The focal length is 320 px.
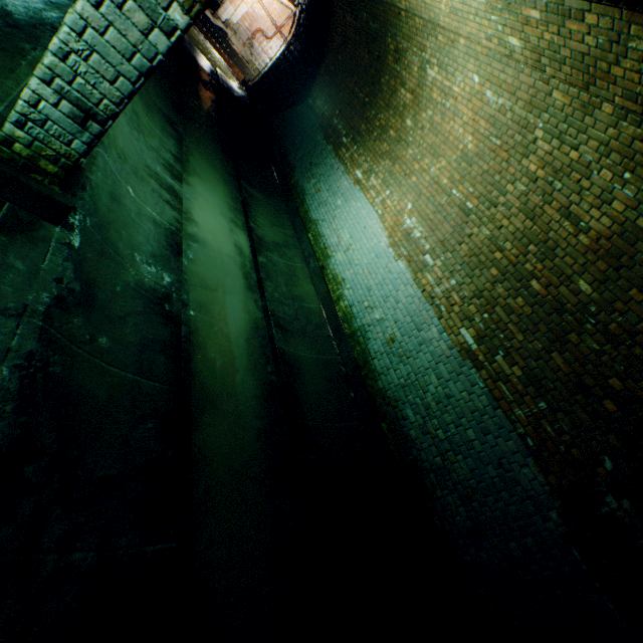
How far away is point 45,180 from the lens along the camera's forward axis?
2379 mm

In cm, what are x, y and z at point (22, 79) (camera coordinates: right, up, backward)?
(-293, 237, -316)

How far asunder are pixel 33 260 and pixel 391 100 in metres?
7.79

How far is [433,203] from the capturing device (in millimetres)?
5969

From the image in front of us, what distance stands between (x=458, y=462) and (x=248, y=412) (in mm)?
2832

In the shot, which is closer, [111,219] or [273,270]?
[111,219]

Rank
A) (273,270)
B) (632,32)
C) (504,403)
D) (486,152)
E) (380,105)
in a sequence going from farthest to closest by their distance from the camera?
(380,105) > (273,270) > (486,152) > (504,403) > (632,32)

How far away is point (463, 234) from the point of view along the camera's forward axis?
17.5ft

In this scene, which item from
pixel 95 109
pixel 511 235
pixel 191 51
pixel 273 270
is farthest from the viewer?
pixel 191 51

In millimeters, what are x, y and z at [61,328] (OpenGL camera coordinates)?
(-1795, -45, -2223)

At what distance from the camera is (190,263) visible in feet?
15.0

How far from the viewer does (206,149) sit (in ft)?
25.3

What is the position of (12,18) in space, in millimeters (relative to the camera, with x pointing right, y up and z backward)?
(-3752, 3679, -3904)

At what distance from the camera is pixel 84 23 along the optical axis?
1829mm

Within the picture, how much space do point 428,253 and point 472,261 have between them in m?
0.84

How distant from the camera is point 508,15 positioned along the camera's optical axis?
3508 mm

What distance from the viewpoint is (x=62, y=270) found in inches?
94.1

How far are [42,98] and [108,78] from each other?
43 cm

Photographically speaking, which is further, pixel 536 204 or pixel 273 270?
pixel 273 270

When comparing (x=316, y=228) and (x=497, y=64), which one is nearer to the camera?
(x=497, y=64)

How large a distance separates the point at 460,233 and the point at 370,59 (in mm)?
5928

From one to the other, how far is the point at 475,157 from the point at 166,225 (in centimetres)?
488

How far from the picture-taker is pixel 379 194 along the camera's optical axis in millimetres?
7070
